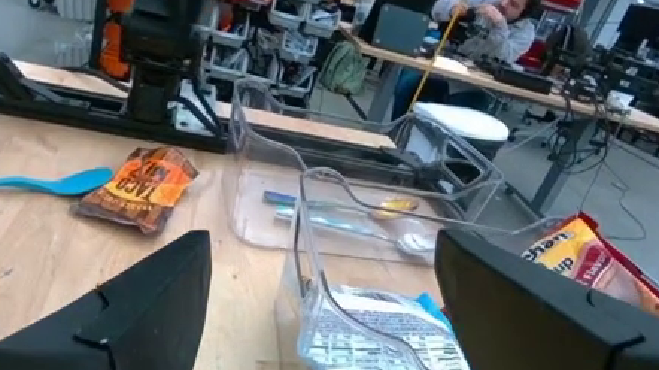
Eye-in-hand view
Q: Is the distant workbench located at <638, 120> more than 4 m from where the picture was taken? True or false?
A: False
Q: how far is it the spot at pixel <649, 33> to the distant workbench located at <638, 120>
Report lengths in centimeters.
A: Approx. 273.1 cm
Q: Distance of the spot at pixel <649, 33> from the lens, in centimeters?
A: Approx. 460.7 cm
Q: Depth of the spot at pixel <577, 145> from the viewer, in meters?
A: Approx. 2.806 m
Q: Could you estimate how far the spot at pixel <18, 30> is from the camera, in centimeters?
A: Approx. 292.2 cm
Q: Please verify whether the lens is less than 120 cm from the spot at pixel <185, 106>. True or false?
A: True
